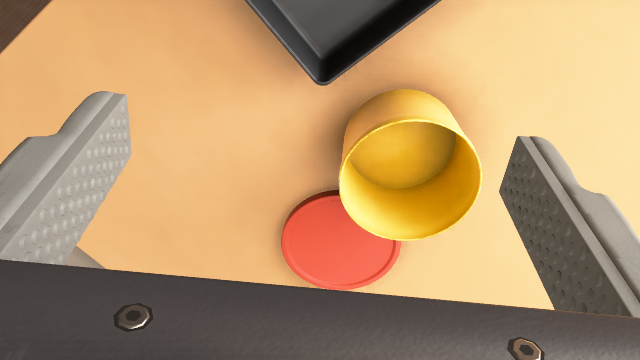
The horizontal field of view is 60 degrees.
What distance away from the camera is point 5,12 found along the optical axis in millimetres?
1207

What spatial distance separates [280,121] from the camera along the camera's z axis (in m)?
0.449

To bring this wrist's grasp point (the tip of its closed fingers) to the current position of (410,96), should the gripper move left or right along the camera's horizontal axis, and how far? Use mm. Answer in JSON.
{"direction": "right", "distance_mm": 67}

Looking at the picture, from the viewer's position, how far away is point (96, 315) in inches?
2.74

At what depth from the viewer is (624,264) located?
111mm

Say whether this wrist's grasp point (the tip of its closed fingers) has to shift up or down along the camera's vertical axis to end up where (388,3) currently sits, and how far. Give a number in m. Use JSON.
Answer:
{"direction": "up", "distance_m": 0.115}

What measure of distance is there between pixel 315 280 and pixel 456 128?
0.713 ft

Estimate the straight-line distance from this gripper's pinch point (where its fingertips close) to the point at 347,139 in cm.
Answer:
25.5

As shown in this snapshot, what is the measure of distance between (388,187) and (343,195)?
0.076m

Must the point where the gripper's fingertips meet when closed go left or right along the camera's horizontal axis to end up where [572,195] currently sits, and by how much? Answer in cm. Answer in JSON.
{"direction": "right", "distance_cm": 6.0}

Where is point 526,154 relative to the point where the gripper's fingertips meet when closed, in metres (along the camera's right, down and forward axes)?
(0.056, 0.003, -0.011)

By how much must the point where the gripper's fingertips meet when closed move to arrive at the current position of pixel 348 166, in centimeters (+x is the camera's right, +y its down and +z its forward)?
(2.3, -0.1, 29.0)

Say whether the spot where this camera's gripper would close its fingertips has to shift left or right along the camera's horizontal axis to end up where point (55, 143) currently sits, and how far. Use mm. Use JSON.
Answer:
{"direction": "left", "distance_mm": 61}

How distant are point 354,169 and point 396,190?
0.135 ft

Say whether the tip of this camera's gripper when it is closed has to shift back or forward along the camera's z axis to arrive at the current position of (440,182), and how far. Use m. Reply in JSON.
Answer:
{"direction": "forward", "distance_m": 0.295}

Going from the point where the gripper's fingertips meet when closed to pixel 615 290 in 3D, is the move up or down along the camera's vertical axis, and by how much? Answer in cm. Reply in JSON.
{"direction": "down", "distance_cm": 3.1}

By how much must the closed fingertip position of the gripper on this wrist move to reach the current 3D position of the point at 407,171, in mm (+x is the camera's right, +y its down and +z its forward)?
(73, 3, 305)

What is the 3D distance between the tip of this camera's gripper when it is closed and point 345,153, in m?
0.232

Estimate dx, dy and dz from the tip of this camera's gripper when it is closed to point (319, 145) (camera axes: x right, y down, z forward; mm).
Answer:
(-1, -18, 296)

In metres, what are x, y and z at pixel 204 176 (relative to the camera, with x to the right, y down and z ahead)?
(-0.099, -0.003, 0.477)
